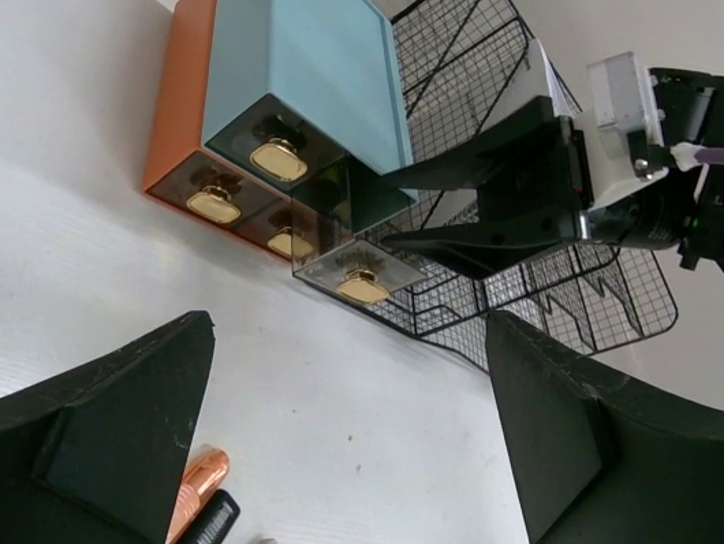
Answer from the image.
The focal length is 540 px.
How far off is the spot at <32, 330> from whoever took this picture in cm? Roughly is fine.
31 cm
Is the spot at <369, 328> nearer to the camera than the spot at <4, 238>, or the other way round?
the spot at <4, 238>
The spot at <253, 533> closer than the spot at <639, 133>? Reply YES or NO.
NO
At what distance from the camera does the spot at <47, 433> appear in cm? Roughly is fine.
7 cm
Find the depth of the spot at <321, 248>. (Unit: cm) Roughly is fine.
36 cm
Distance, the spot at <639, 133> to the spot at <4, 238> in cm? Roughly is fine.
36 cm
